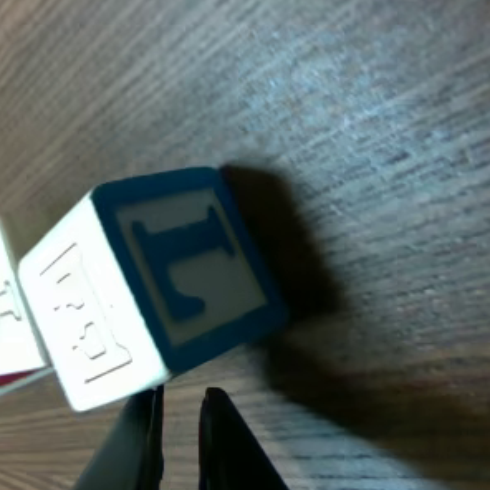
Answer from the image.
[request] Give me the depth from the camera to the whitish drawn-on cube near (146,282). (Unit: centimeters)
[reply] 7.7
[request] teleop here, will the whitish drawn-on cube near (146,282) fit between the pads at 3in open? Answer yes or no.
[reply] yes
